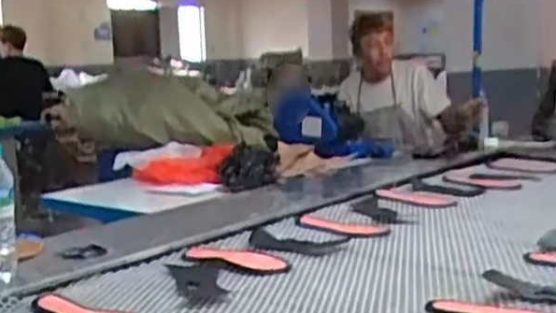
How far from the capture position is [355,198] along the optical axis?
5.883ft

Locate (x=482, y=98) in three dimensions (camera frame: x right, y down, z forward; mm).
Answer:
(667, -189, 2365)

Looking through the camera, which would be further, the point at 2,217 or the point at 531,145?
the point at 531,145

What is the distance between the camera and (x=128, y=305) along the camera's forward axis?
113.2cm

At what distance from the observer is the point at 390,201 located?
1.77m

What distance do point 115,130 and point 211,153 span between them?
0.69 m

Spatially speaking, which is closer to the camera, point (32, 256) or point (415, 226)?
point (32, 256)

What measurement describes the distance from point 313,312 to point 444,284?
0.35 metres

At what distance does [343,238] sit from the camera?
1.48 meters

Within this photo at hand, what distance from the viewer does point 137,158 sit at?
218.7cm

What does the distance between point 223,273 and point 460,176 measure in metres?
0.98

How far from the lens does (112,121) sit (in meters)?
2.62

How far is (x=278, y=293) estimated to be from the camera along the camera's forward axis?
1.18 metres

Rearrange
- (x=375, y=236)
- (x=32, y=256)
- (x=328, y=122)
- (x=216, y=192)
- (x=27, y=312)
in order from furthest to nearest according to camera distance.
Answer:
(x=328, y=122), (x=216, y=192), (x=375, y=236), (x=32, y=256), (x=27, y=312)

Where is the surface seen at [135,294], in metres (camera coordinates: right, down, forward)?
(-0.230, 0.222, 1.178)

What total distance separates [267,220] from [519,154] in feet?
4.13

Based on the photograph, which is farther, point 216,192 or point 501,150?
point 501,150

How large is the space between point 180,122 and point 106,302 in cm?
132.6

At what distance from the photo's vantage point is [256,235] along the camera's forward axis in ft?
5.02

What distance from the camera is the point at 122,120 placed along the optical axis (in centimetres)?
257.8

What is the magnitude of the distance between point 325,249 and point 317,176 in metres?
0.72

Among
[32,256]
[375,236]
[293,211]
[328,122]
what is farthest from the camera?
[328,122]

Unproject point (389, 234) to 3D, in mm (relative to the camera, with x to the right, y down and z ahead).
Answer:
(231, 163, 1513)
